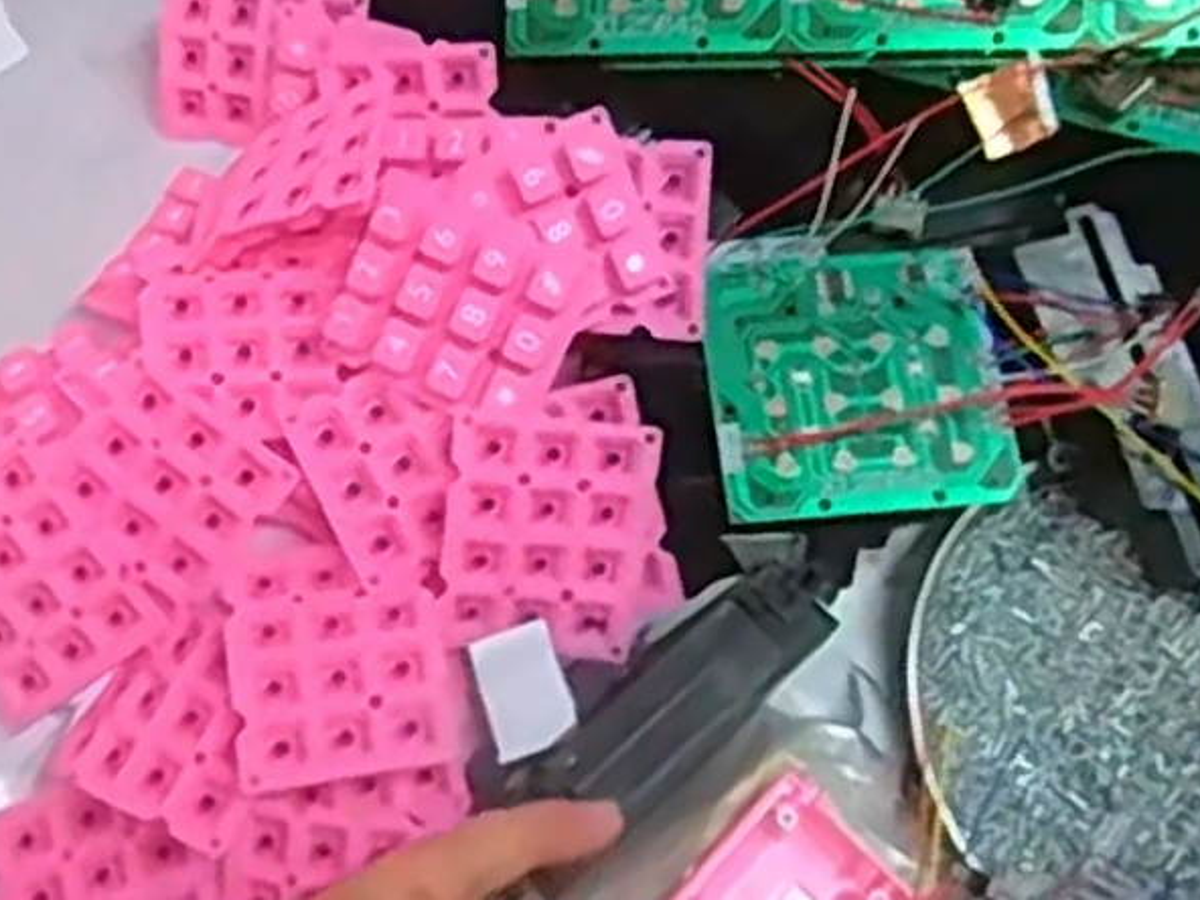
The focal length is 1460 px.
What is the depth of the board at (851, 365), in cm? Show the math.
Edges: (708, 379), (1001, 379)
Real size ≈ 7.4 cm
Size in the image = 1001 - 708 = 293 px
Distance = focal length × real size / size in the image = 1460 × 7.4 / 293 = 36.9 cm
